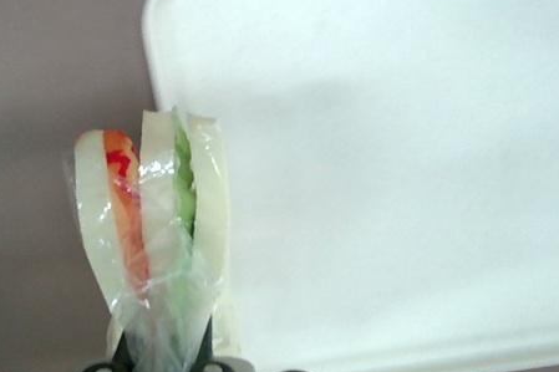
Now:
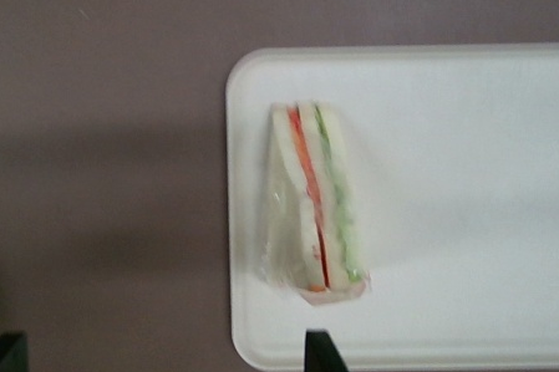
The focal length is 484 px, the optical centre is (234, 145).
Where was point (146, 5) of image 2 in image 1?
out of view
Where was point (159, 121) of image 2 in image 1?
[63, 91]
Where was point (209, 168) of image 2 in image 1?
hidden
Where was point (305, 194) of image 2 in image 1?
moved
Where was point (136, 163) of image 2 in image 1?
[42, 154]
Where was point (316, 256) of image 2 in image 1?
moved
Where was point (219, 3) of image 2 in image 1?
out of view
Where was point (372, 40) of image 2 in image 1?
out of view
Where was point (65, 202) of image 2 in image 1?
out of view
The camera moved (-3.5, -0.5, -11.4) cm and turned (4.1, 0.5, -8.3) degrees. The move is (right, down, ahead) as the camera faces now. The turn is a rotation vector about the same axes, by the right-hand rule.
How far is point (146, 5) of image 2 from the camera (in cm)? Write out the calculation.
Match in image 1: out of view, so can't triangulate
Depth by eye ≈ 37.4 cm
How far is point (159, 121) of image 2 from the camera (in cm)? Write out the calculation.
Match in image 1: (63, 91)
Lens distortion: small
With the camera's turn undone = (63, 91) rotated by (-4.1, -0.5, 8.3) degrees = (67, 101)
Disparity in x = 67 − 159 = -92 px
Pixels from centre = 67 − 234 = -167 px
Depth = (focal length × move right − pixels from centre × move ahead) ÷ disparity = (484 × (-3.5) − (-167) × (-11.4)) ÷ (-92) = (-1694 − 1903.8) ÷ (-92) = -3597.8 ÷ (-92) = 39.1 cm
